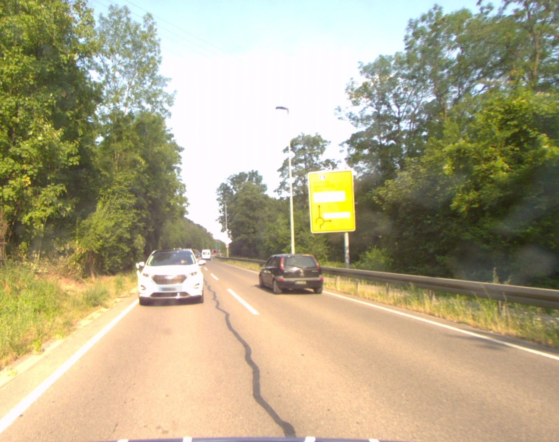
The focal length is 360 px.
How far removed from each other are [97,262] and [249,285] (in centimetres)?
783

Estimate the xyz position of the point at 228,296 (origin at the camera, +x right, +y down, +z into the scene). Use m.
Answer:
(-1.97, 2.76, 13.07)

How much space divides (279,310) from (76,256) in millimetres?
9412

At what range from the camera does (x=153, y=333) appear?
22.6 ft

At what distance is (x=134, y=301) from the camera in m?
11.6

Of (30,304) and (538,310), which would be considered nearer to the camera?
(538,310)

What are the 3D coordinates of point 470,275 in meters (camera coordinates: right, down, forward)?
(6.58, 2.10, 15.31)

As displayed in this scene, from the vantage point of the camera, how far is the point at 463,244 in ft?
47.7

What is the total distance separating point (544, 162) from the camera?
1153cm

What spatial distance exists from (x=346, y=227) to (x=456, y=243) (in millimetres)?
7740

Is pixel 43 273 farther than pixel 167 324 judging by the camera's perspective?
Yes

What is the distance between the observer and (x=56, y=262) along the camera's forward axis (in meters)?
13.7

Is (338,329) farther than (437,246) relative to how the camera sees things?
No

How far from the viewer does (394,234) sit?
1767cm

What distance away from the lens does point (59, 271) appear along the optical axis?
13.5 meters

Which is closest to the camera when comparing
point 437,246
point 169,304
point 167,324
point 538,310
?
point 538,310

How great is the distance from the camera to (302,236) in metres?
38.2

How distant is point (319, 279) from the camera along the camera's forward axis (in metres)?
9.24

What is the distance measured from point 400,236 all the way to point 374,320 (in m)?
8.91

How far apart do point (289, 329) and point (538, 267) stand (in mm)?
9488

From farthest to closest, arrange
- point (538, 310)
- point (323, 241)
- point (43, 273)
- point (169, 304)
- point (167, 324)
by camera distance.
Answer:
point (323, 241) → point (43, 273) → point (169, 304) → point (167, 324) → point (538, 310)

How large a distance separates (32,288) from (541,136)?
50.3 ft

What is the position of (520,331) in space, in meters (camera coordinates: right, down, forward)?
(4.12, 2.05, 7.66)
